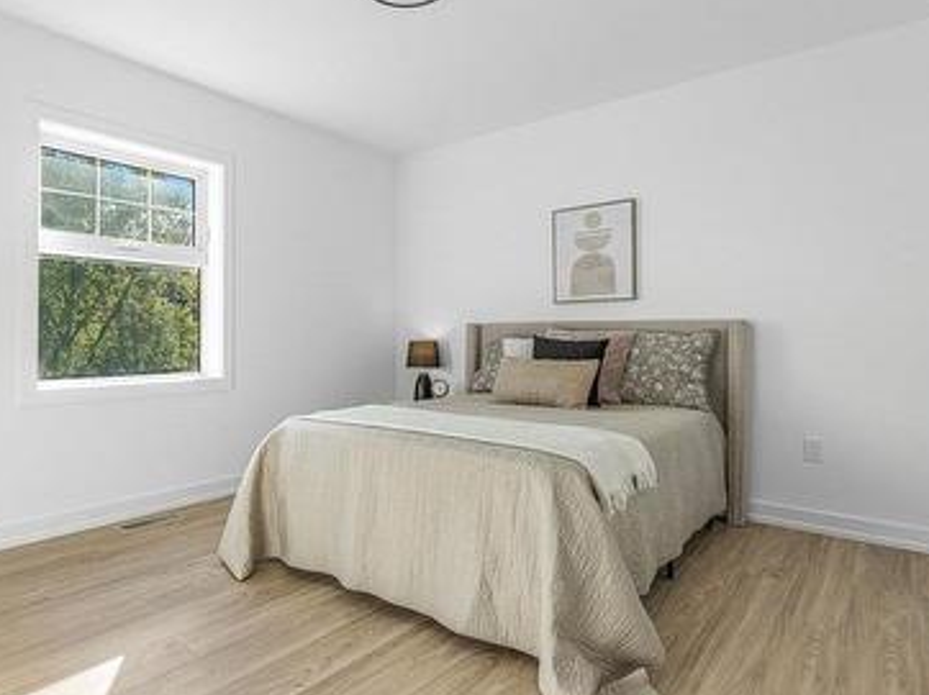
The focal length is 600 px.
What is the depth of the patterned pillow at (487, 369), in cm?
371.3
